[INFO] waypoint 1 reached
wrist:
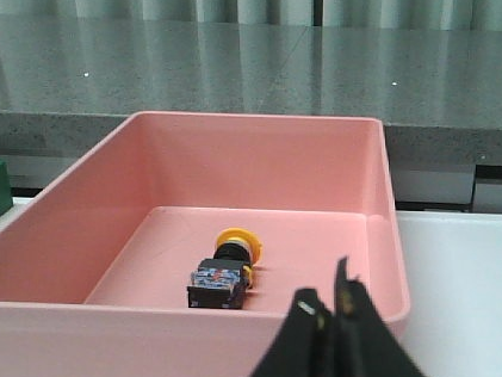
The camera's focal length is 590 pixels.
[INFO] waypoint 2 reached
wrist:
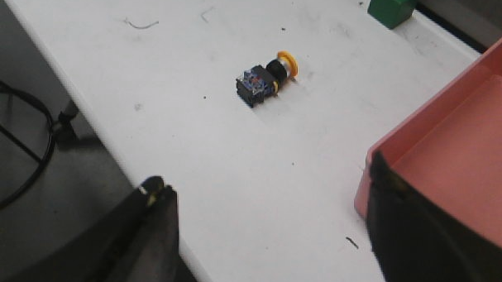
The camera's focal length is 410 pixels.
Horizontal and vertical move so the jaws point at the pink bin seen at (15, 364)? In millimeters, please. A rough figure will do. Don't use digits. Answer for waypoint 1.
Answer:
one hundred fifty-seven millimetres left; one hundred twenty-five millimetres down
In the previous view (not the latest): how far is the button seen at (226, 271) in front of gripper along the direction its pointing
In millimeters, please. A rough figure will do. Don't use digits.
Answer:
two hundred eighty-one millimetres
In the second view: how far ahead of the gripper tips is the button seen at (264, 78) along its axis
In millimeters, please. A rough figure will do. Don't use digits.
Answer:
three hundred seventy-three millimetres
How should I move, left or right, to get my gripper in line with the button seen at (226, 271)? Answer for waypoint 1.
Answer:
left
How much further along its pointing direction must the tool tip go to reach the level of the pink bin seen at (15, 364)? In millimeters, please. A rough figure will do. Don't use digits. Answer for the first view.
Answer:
one hundred forty-five millimetres
